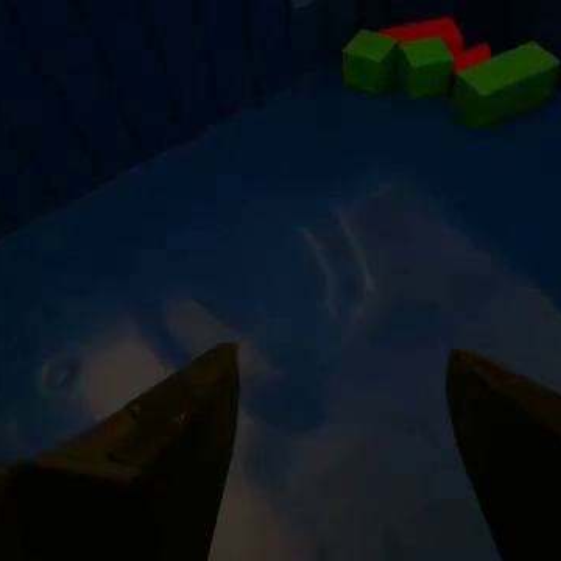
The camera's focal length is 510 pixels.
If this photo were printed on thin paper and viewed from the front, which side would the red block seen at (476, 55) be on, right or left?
right

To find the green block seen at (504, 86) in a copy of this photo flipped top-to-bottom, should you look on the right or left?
right

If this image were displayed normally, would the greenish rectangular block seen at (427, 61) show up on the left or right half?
right

